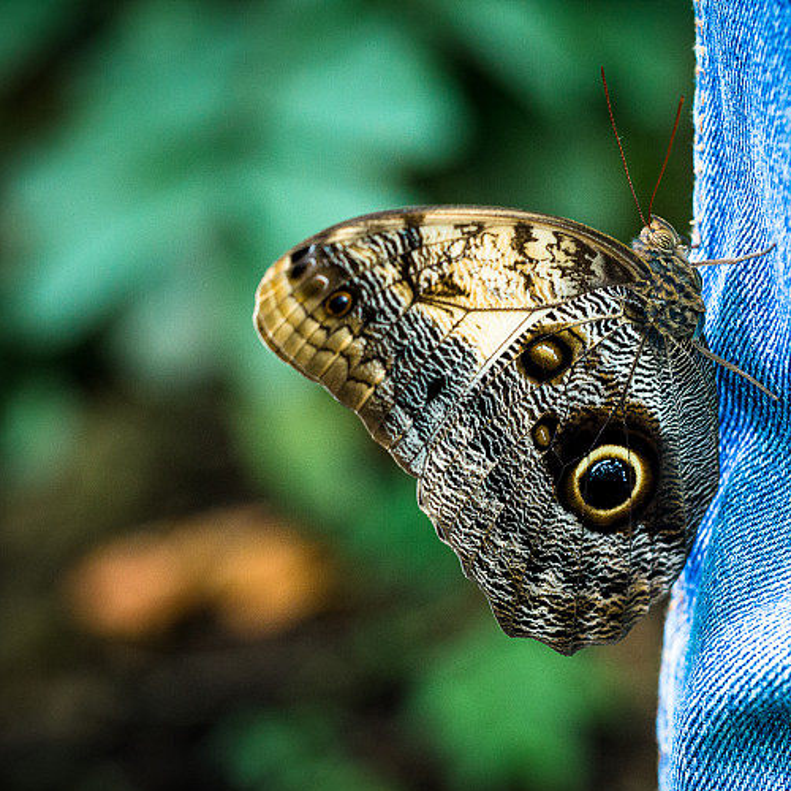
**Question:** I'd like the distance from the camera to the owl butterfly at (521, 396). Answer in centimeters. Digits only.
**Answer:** 23.5

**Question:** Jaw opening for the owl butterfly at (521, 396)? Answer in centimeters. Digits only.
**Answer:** 7.8

